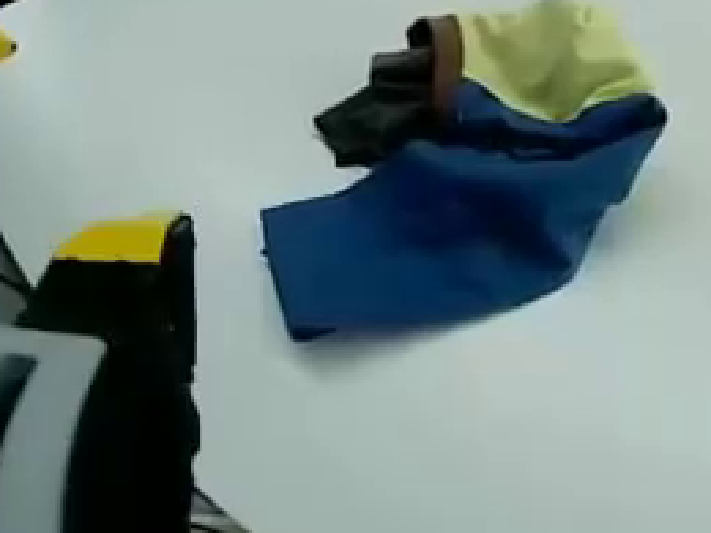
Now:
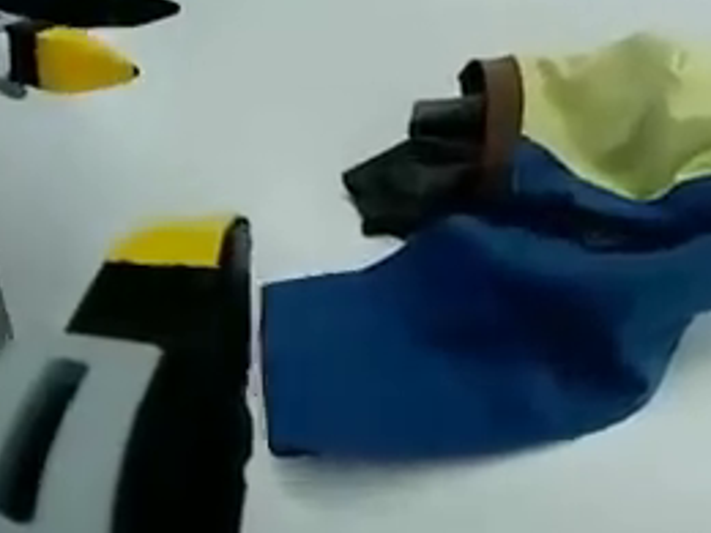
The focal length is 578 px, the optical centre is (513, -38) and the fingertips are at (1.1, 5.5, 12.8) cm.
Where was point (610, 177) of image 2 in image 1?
[533, 106]
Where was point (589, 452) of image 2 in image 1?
[531, 316]
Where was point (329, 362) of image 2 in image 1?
[321, 261]
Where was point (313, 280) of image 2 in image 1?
[299, 203]
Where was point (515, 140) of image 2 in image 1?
[458, 81]
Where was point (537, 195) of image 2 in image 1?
[477, 122]
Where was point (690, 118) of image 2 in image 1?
[594, 60]
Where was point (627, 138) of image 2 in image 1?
[546, 76]
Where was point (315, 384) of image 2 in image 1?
[312, 278]
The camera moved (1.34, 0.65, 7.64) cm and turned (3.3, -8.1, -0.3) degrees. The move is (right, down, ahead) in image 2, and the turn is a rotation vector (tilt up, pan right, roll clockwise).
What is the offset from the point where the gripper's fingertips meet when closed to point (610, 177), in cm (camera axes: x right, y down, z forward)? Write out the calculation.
In image 1: (533, 106)
Lens distortion: too large to triangulate
Depth by eye ≈ 25.6 cm
Right of the camera ≈ 4.6 cm
Down from the camera ≈ 10.1 cm
From the fingertips = (right, down, depth) - fingertips = (4.6, 10.1, 25.6) - (1.1, 5.5, 12.8) = (3.5, 4.6, 12.8) cm
Between the fingers? no
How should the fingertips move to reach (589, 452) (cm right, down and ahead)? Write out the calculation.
In image 1: (531, 316)
Lens distortion: too large to triangulate
Depth by eye ≈ 15.5 cm
Right of the camera ≈ 2.8 cm
Down from the camera ≈ 18.1 cm
From the fingertips = (right, down, depth) - fingertips = (2.8, 18.1, 15.5) - (1.1, 5.5, 12.8) = (1.7, 12.6, 2.7) cm
Between the fingers? no
